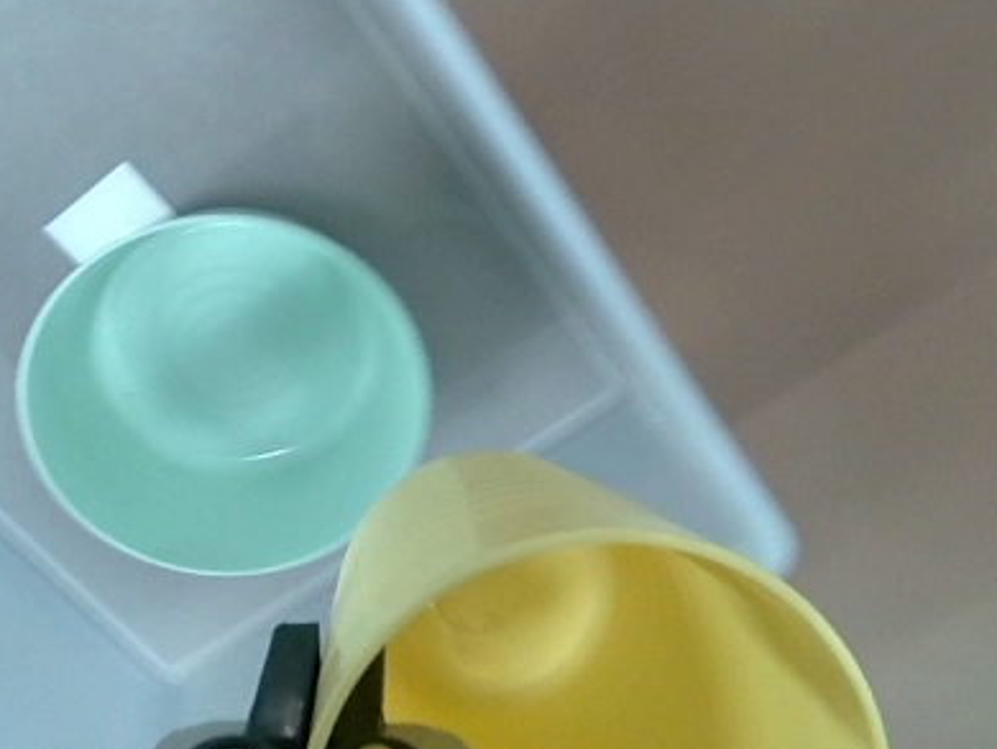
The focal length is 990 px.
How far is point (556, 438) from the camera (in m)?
0.366
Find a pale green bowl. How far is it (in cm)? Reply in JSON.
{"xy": [223, 384], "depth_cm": 34.6}
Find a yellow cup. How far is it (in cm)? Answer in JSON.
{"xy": [553, 622], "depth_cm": 21.1}
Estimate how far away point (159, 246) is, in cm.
32.3
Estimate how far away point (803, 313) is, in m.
0.355
